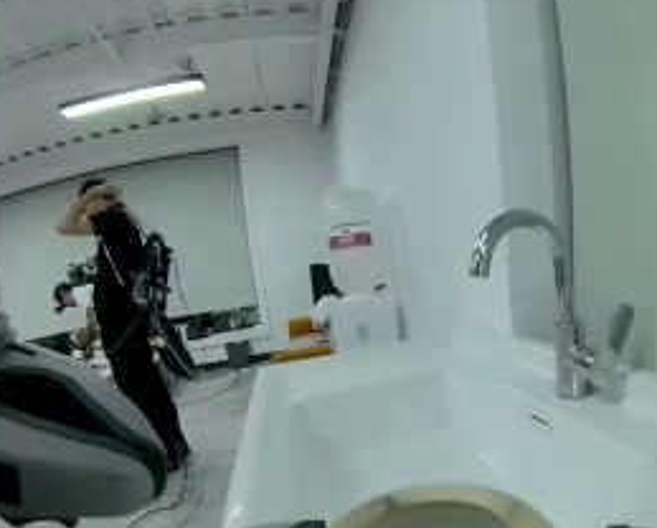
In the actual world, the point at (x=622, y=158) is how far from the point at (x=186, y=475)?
268.4 centimetres

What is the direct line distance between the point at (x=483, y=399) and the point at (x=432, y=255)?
67.7 centimetres

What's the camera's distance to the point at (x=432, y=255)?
120.2 centimetres

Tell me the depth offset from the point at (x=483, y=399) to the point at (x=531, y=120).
11.3 centimetres

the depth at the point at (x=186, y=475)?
225.1 centimetres

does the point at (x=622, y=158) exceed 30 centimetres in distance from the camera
Yes

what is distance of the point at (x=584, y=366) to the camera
39.1 centimetres

